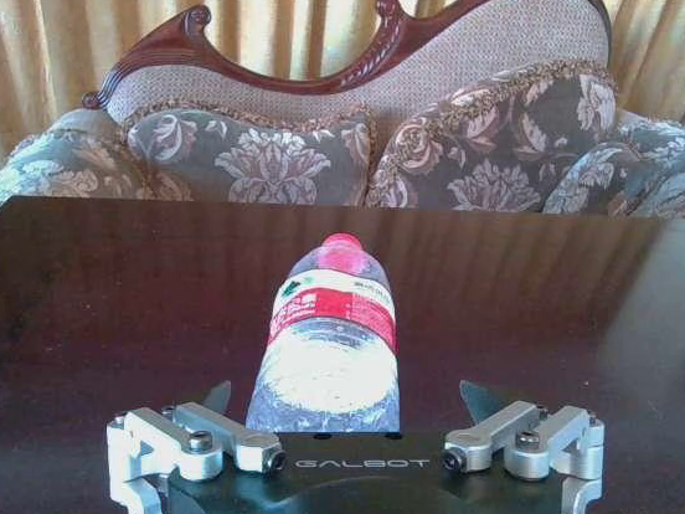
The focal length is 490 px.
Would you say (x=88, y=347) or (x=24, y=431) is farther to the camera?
(x=88, y=347)

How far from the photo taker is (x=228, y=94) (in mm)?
1470

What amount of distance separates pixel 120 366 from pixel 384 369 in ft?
0.506

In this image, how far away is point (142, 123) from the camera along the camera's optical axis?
127.6cm

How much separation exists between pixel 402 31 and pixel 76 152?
103.6 centimetres

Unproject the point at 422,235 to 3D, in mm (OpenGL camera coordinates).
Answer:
(74, 20, -457)

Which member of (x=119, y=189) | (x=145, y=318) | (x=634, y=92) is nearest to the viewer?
(x=145, y=318)

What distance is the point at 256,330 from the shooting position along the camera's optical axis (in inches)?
12.29

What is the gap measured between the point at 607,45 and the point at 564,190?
607 millimetres

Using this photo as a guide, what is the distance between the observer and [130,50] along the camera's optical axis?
143.4 cm

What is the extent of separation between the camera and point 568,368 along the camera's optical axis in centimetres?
31.4

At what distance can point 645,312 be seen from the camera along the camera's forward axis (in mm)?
383

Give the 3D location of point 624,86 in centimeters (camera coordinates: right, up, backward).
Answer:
(131.7, 79.7, -235.7)

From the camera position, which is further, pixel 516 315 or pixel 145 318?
pixel 516 315

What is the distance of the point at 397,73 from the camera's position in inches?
62.61

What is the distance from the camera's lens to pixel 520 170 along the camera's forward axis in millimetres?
1485

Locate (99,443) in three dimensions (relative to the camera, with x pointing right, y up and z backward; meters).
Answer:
(-0.116, -0.090, -0.225)

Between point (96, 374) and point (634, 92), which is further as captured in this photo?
point (634, 92)

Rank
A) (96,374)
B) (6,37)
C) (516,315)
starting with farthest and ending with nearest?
(6,37)
(516,315)
(96,374)

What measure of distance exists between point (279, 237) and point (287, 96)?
1.218 meters

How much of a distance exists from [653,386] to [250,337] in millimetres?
254

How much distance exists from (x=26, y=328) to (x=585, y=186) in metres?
1.375

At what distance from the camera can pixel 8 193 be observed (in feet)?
2.963
